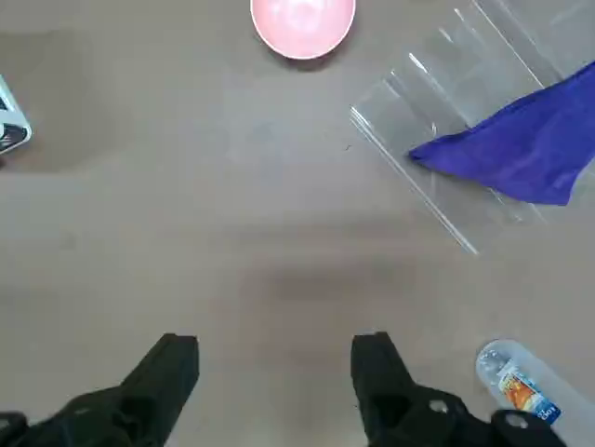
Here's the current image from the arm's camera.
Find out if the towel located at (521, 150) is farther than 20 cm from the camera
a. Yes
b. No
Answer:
a. Yes
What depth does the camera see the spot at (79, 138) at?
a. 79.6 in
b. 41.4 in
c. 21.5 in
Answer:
c. 21.5 in
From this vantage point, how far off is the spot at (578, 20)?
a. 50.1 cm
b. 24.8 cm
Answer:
a. 50.1 cm
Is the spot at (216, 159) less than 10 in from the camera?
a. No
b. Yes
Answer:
a. No
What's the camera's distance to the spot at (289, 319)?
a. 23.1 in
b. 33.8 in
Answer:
a. 23.1 in
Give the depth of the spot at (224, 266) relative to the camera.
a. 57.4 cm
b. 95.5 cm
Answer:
a. 57.4 cm
